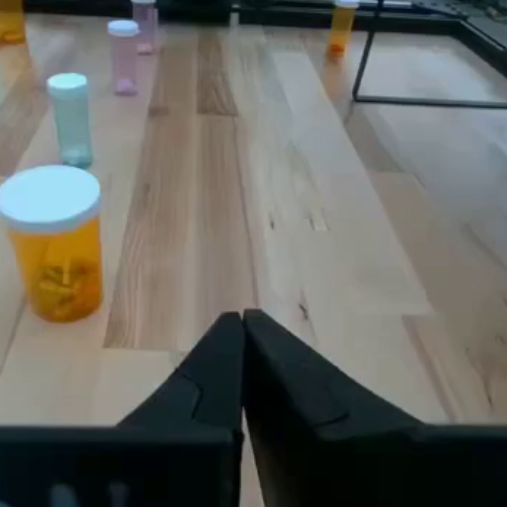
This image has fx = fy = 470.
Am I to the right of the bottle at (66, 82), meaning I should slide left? Yes.
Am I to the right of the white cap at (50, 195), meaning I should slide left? Yes.
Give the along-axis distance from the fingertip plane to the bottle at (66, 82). 0.235 meters.
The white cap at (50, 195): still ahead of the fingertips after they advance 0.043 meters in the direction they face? Yes.
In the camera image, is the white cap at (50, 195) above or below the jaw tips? Above.
